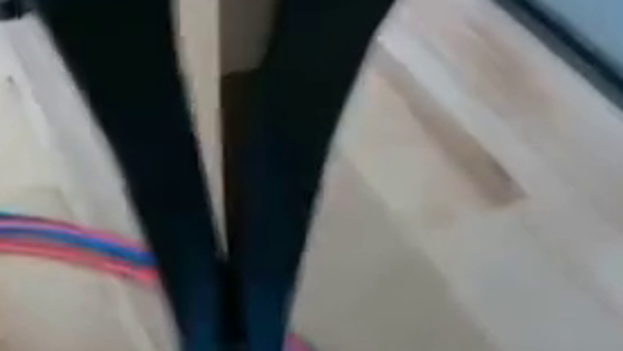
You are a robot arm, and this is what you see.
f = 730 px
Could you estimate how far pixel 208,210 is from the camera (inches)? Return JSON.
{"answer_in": 4.6}
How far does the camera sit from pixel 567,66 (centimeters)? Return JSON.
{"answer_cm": 31.8}
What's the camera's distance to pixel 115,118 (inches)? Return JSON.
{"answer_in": 4.1}
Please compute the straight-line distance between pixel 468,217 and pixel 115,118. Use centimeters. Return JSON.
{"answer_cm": 16.7}
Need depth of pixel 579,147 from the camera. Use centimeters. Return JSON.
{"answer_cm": 28.3}
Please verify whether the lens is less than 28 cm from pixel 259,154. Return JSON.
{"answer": true}
